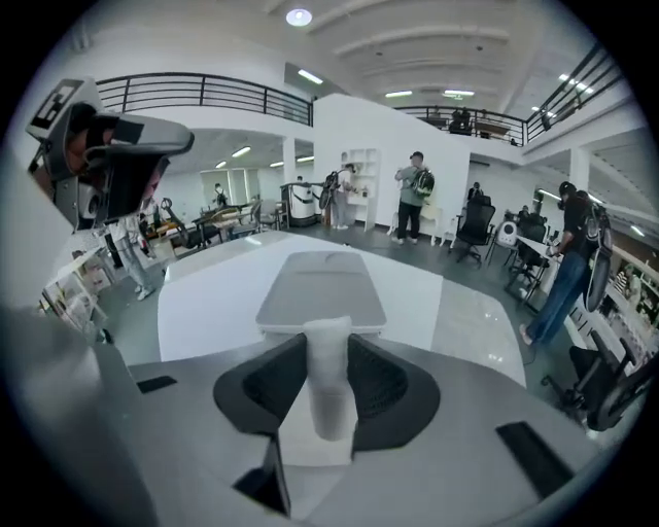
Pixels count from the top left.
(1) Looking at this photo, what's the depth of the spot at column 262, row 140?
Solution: Approx. 3.59 meters.
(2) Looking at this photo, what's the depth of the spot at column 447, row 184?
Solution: Approx. 2.45 meters.
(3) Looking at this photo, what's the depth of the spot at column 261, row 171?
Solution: Approx. 6.22 meters.
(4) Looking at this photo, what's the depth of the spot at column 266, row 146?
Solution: Approx. 4.18 meters.
